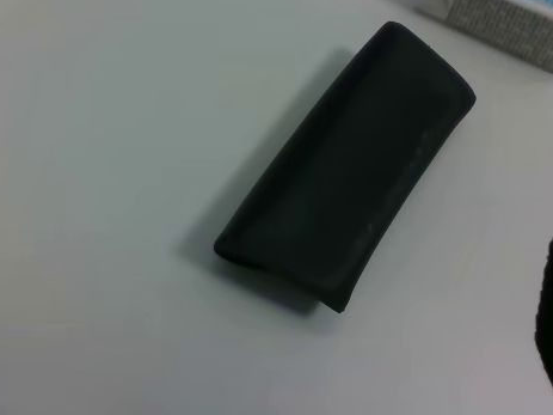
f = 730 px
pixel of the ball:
Not in frame
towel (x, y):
Towel not visible
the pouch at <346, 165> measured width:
70 millimeters
